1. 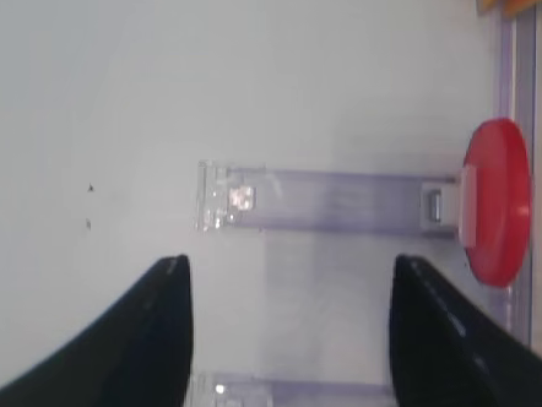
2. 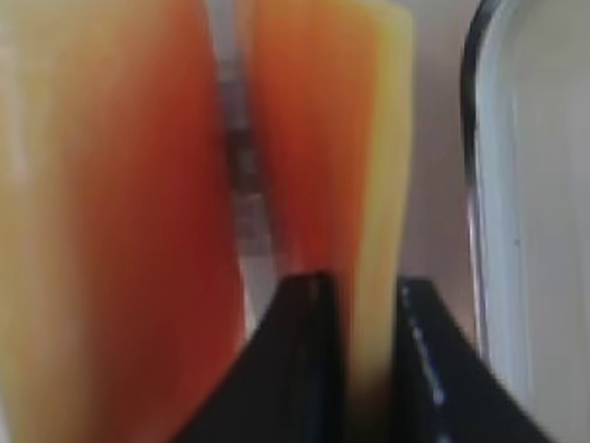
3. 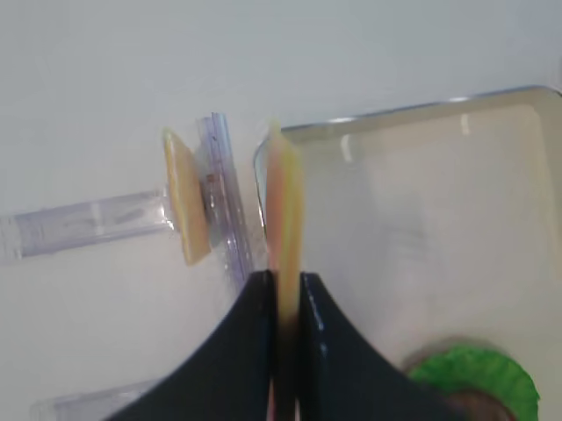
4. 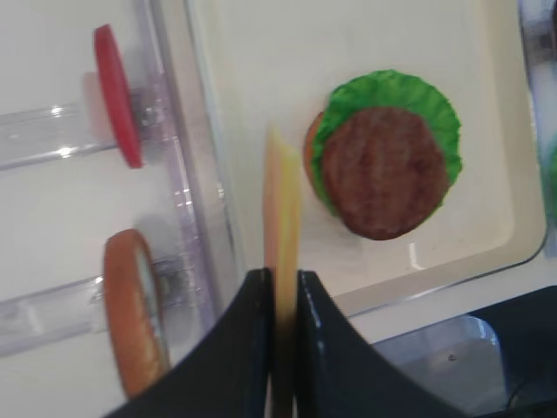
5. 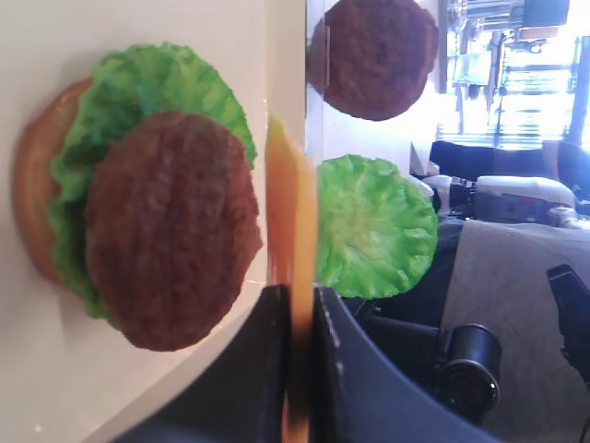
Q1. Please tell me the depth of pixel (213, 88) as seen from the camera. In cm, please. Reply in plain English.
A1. Pixel (213, 88) sits 21.0 cm from the camera.

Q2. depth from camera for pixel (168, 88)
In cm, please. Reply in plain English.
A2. From where the picture was taken, pixel (168, 88) is about 18.6 cm away.

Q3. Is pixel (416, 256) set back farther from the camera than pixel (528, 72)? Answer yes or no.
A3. no

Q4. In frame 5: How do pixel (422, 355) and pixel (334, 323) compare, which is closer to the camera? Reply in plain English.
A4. Between pixel (422, 355) and pixel (334, 323), the one closer to the camera is pixel (334, 323).

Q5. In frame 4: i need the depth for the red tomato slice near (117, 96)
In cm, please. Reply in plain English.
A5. The red tomato slice near (117, 96) is at a depth of 22.4 cm.

